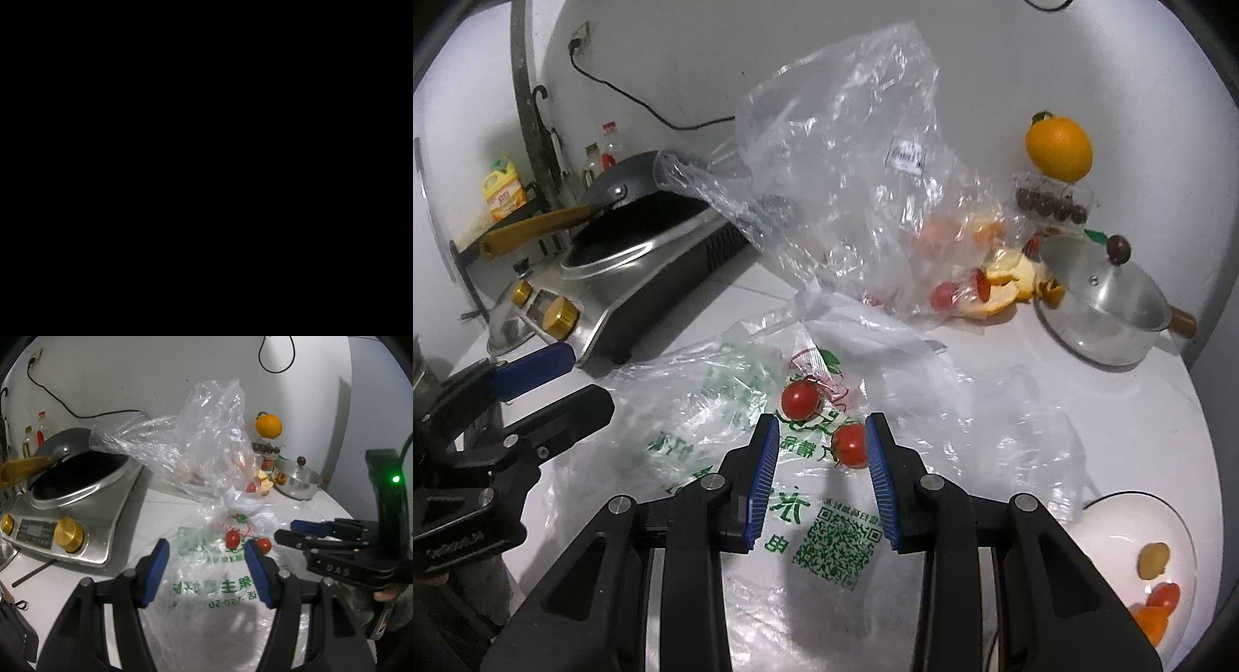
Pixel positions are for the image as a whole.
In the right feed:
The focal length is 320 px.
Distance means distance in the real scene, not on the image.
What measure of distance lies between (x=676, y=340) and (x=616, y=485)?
166mm

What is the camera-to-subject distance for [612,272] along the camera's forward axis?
281 mm

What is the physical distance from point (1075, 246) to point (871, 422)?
315mm

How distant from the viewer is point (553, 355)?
0.429 feet

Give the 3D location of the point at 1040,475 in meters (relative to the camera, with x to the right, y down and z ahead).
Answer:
(0.113, 0.071, 0.124)

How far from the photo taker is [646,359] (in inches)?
11.64

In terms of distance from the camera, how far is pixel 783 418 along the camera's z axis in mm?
228

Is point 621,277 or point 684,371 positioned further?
point 621,277

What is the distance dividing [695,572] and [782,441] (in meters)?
0.169

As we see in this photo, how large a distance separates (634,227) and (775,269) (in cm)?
19.2

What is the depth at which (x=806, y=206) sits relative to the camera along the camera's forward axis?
26.3 centimetres

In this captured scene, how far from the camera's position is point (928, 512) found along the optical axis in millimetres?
71

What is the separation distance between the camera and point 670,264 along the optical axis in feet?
0.937

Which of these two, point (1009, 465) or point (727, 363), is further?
point (727, 363)

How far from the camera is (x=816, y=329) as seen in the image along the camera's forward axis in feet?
0.718

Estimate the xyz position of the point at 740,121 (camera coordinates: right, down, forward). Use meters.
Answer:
(-0.059, -0.160, 0.191)

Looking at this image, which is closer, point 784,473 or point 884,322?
point 784,473
